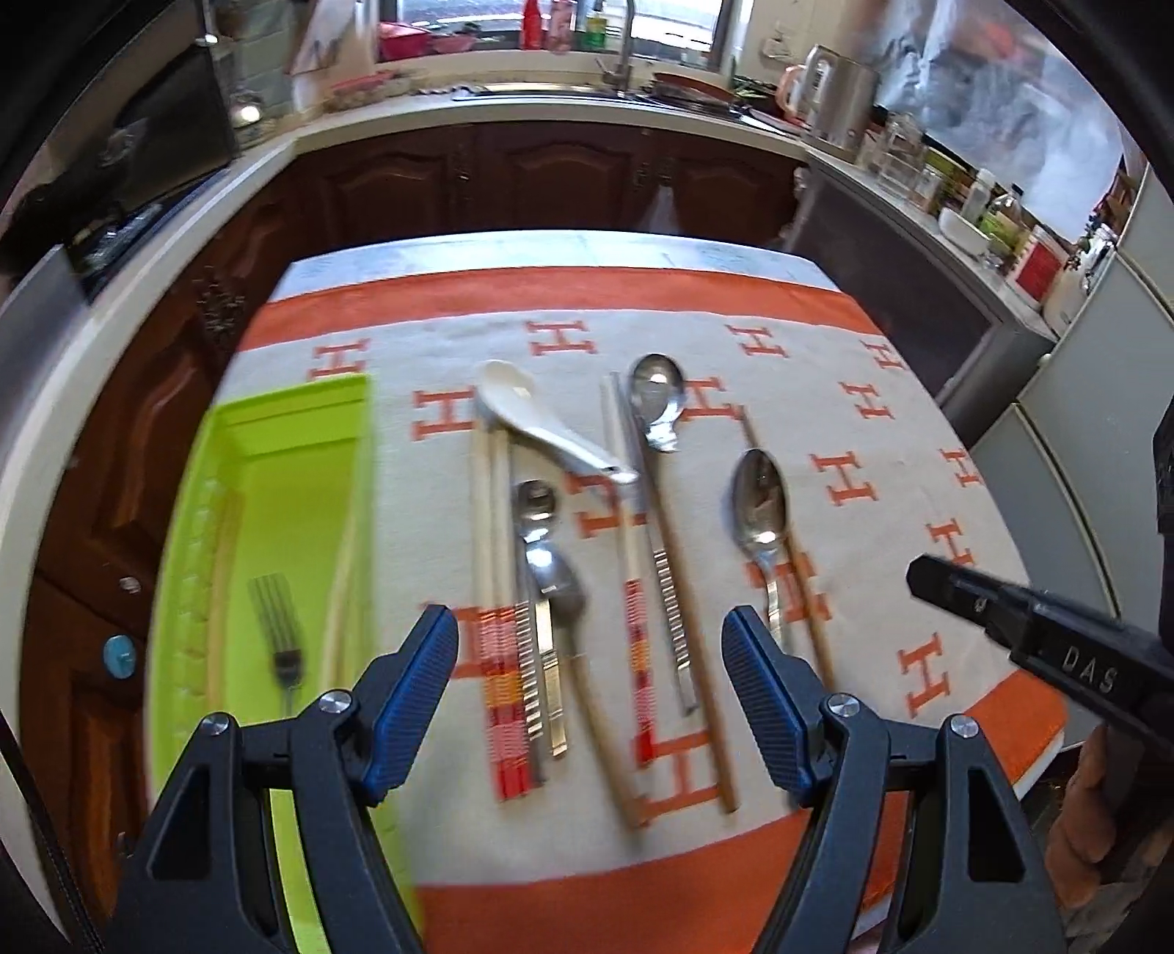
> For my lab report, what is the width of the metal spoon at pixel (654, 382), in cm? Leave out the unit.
3.7
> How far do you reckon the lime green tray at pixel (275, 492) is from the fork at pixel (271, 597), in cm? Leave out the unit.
7.0
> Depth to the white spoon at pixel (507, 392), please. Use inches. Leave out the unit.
11.1
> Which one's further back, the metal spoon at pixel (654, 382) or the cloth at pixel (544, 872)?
metal spoon
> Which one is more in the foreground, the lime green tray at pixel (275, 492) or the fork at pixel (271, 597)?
fork
